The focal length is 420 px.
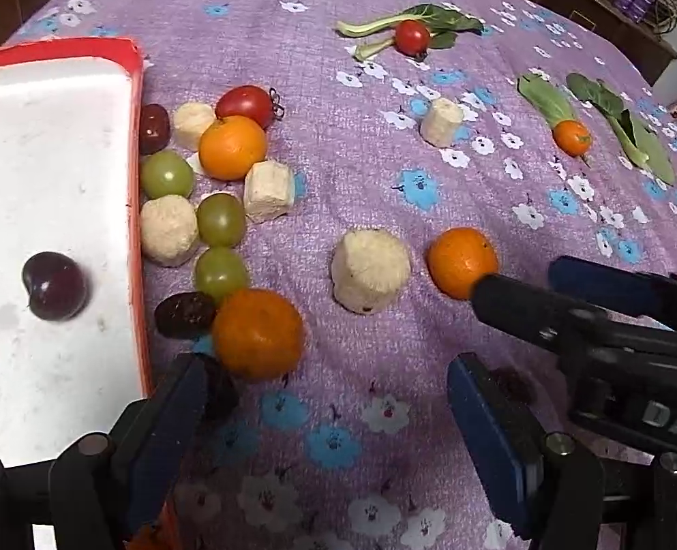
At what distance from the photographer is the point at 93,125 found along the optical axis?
20.3 centimetres

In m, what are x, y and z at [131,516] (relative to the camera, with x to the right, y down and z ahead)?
(-0.038, 0.046, 0.063)

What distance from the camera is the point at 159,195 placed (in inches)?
7.35

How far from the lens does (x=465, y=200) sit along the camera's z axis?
24.6cm

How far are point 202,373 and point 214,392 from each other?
0.049 metres

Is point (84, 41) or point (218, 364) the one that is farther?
point (84, 41)

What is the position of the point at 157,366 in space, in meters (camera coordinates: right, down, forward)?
(-0.074, 0.039, 0.160)

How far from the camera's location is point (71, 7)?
0.256 meters

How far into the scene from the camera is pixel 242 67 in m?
0.269

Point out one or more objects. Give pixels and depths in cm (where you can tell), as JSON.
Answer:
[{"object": "orange", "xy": [257, 333], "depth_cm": 15.0}, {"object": "red-rimmed tray", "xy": [140, 185]}, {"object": "dark plum", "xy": [56, 286], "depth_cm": 13.9}, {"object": "purple flowered cloth", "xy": [348, 131], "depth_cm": 26.0}]

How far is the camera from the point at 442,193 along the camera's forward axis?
0.247 m

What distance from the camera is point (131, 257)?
152 millimetres

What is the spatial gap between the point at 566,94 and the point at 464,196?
272mm

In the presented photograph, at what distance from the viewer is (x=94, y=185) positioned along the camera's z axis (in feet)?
0.612

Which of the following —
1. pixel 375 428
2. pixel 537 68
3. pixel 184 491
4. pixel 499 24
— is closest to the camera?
pixel 184 491

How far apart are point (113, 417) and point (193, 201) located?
0.115m

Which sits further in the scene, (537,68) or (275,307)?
(537,68)

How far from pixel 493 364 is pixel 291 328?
0.106 meters
